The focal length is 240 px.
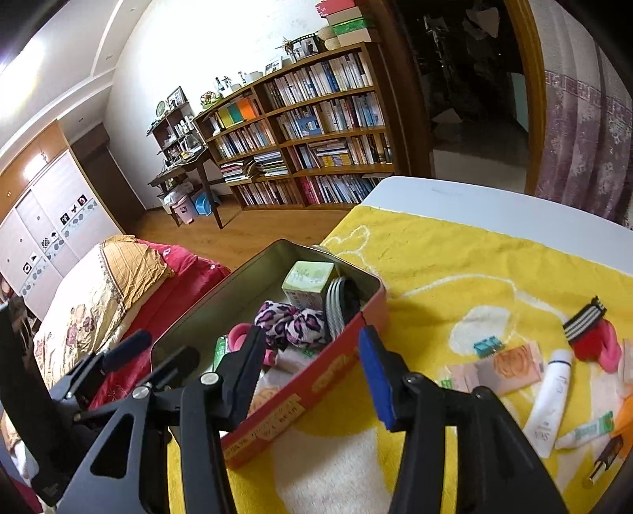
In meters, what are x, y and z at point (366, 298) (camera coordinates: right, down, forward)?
(0.058, 0.031, 0.255)

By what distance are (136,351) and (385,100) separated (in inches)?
56.14

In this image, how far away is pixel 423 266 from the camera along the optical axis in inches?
11.23

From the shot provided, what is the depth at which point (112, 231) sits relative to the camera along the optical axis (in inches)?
100.81

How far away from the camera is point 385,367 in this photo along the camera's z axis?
8.5 centimetres

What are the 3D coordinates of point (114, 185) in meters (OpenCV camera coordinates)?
(-3.989, -1.701, 3.472)

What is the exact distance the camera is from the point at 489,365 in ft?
0.528

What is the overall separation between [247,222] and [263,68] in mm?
1354

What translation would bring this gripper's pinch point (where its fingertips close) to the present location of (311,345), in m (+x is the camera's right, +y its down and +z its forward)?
(-0.001, 0.038, 0.099)

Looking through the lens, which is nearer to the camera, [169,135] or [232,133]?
[232,133]

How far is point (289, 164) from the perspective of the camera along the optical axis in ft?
5.381

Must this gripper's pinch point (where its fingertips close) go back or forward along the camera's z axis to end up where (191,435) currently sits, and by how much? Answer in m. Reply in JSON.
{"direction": "back", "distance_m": 0.080}

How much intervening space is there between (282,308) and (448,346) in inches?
6.91

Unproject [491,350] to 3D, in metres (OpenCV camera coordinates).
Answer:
(0.174, 0.078, 0.177)

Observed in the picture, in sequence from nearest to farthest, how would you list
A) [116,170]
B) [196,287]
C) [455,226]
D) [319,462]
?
1. [319,462]
2. [455,226]
3. [196,287]
4. [116,170]

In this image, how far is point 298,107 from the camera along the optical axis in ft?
4.266

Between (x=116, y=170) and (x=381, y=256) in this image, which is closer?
(x=381, y=256)

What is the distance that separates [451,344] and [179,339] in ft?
1.051

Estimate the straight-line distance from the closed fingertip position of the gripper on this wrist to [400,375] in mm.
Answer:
59

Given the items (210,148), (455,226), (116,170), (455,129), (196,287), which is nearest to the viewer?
(455,226)

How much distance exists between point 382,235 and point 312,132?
4.446ft

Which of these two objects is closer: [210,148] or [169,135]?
[210,148]

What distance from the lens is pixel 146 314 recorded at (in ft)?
3.219

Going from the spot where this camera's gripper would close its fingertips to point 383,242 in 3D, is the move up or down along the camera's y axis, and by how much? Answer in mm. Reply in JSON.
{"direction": "up", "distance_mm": 76}

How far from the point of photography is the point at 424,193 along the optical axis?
414mm

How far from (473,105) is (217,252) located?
390.8 centimetres

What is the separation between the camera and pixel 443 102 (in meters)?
2.430
